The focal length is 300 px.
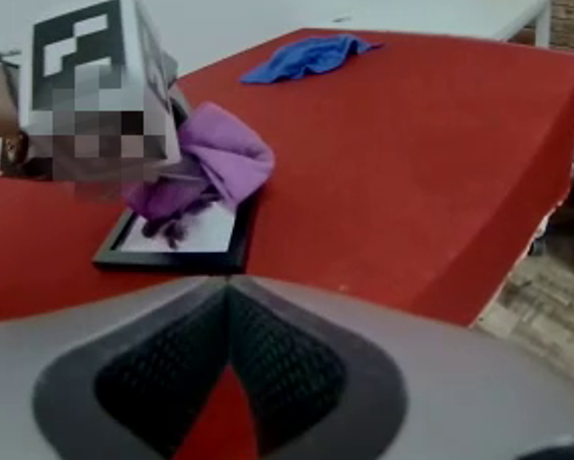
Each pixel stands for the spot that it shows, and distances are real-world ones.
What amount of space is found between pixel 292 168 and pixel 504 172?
8.71 inches

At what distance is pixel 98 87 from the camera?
0.104 metres

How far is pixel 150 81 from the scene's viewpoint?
0.391ft

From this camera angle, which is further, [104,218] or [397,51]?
[397,51]

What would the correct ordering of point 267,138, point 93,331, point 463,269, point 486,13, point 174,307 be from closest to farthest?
1. point 93,331
2. point 174,307
3. point 463,269
4. point 267,138
5. point 486,13

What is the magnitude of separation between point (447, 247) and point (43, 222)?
18.51 inches

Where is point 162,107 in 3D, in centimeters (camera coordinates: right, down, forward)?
(-6.4, -6.1, 14.0)

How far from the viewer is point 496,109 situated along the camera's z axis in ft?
1.145

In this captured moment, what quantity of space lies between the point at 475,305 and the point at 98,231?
0.380 meters

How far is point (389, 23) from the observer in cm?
71.7

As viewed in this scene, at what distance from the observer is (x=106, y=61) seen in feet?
0.339

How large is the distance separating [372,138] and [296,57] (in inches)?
13.30

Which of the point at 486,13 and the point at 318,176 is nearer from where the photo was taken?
the point at 318,176

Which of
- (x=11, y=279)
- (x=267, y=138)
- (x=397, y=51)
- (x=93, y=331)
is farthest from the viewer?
(x=397, y=51)

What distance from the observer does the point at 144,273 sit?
0.888ft

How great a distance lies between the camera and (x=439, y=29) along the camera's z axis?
0.609 m

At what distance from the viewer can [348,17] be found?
0.864 meters

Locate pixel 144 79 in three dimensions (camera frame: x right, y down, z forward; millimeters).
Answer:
(-60, -62, 109)

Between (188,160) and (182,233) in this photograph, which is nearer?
(188,160)

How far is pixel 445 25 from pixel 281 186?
66.2cm

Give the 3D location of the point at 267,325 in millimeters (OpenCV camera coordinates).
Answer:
(-5, 30, 98)

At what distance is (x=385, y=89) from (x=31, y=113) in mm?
471

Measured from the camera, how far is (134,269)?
0.891ft
